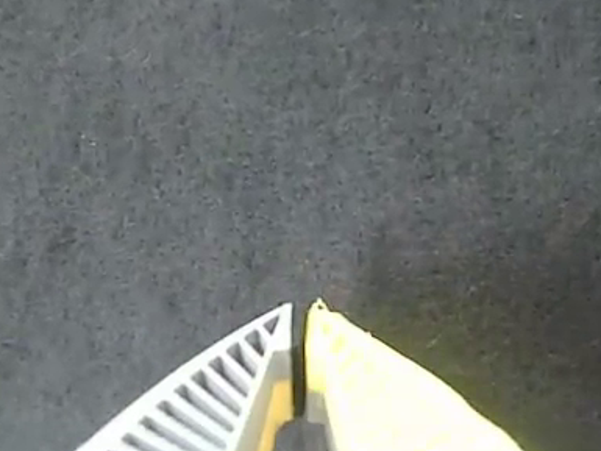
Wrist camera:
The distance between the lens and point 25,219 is 16.1 centimetres.
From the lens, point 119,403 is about 15.4 centimetres away.
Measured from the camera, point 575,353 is 12.4 centimetres away.
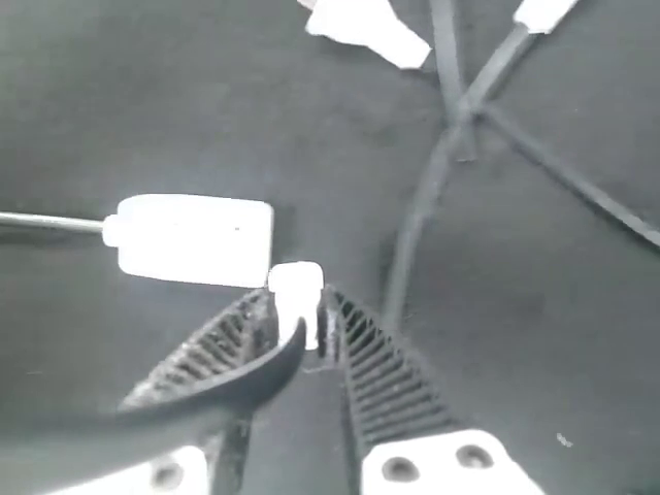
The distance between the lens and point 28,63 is 17.2 centimetres.
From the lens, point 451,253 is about 18.1 centimetres away.
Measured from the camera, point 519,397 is 18.7 centimetres away.
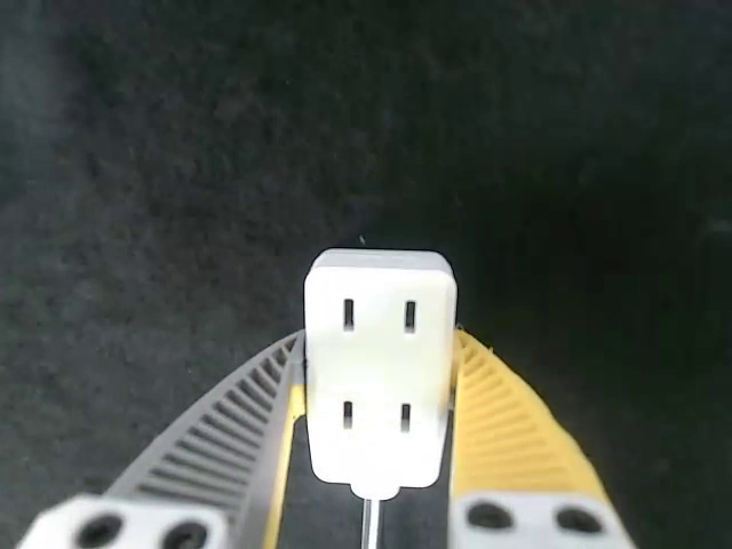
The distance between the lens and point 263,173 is 12.0 centimetres.
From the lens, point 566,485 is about 7.7 centimetres away.
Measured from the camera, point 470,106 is 11.2 centimetres away.
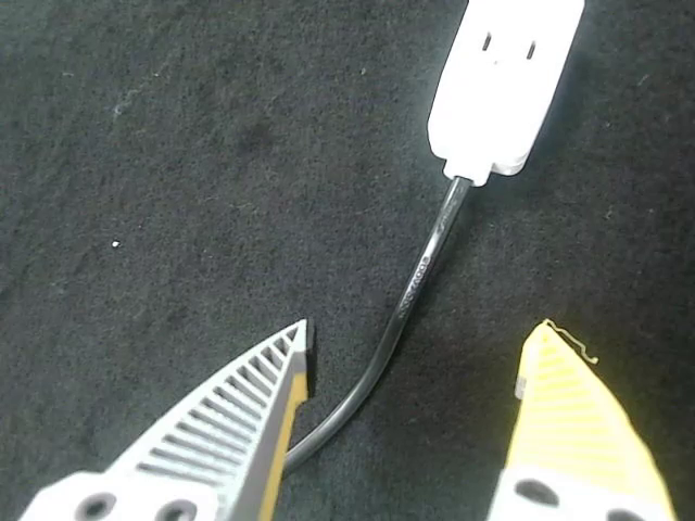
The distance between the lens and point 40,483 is 16.6 centimetres.
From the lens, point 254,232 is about 16.3 centimetres away.
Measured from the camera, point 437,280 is 14.7 centimetres away.
